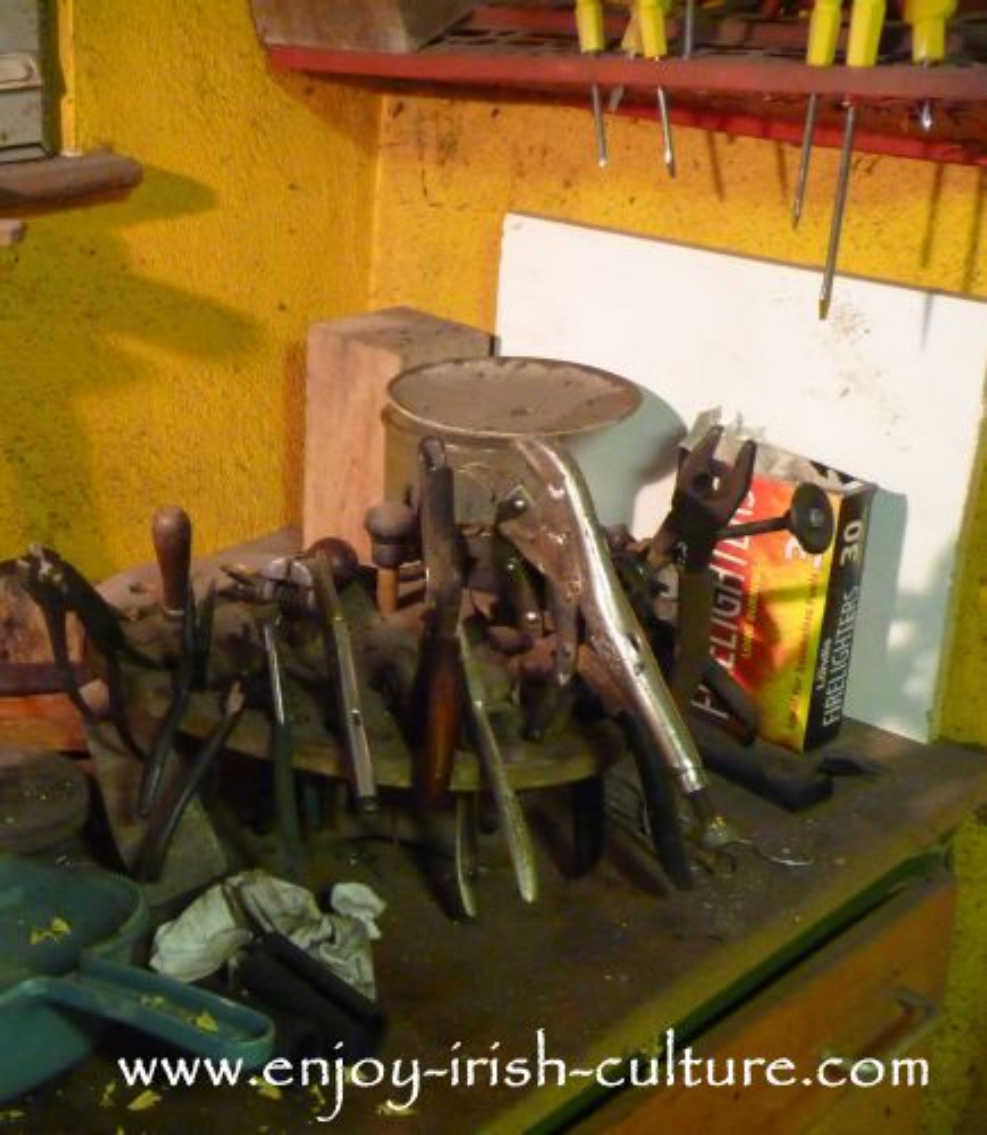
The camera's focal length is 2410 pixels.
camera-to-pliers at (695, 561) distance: 1.23 meters
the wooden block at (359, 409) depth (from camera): 1.48 meters
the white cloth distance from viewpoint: 1.15 meters
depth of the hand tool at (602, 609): 1.17 meters
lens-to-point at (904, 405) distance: 1.35 meters
